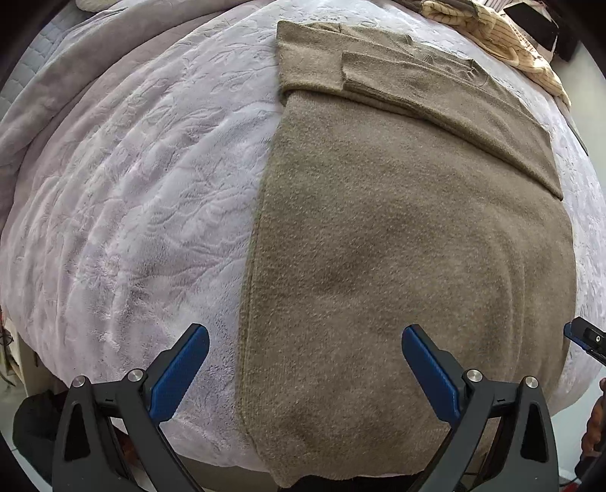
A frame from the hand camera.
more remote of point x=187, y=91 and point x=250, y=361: Point x=187, y=91.
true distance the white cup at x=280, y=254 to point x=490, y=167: Not in frame.
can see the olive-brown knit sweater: True.
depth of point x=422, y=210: 16.2 cm.
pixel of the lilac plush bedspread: x=125, y=197
